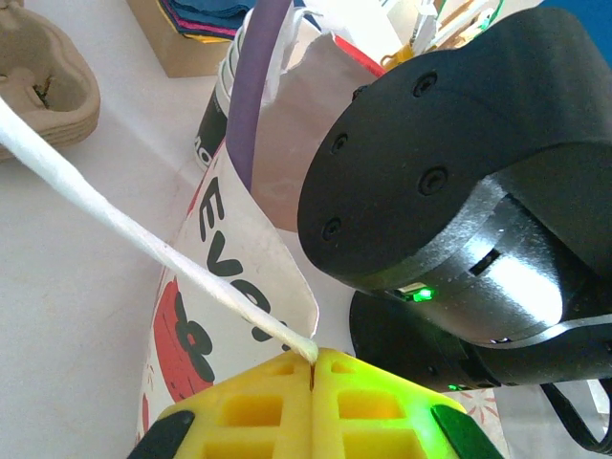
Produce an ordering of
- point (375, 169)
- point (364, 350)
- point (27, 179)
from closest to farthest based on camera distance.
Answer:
point (375, 169), point (364, 350), point (27, 179)

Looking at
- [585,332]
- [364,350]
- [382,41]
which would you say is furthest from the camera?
[382,41]

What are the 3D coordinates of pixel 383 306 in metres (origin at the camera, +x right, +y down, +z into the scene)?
(0.034, 0.034, 0.165)

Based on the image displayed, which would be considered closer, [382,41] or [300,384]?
[300,384]

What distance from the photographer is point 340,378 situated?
0.075m

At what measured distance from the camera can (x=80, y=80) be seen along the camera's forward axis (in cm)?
27.9

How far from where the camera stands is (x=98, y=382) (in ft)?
0.891

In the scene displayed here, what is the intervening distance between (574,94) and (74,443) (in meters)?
0.324

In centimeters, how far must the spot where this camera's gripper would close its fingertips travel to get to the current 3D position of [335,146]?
6.0

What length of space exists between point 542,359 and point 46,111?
1.033 ft

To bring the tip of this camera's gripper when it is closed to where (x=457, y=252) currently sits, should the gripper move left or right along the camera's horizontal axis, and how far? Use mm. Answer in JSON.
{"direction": "right", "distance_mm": 27}

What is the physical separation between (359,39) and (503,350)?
2.191 ft

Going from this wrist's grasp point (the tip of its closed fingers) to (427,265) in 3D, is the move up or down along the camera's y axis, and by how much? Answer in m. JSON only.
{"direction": "up", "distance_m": 0.028}

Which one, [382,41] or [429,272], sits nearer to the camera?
[429,272]

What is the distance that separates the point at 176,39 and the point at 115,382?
31.5cm

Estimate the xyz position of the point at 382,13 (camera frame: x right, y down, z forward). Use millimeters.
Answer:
(155, -442, 766)

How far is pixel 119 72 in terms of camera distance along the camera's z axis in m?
0.376

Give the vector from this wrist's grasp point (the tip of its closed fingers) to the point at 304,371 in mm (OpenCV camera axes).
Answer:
(-2, -5, -15)

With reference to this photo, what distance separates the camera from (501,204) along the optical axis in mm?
68

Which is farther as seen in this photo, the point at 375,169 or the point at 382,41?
the point at 382,41

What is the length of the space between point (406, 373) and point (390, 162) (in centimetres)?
10.9

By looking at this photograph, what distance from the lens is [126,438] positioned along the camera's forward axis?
0.268 meters

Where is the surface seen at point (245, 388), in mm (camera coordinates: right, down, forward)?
(-12, 30, 71)

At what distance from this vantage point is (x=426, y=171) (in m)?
0.075

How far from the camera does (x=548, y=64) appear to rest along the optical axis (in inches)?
2.54

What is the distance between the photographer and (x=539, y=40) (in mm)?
68

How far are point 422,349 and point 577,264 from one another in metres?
0.078
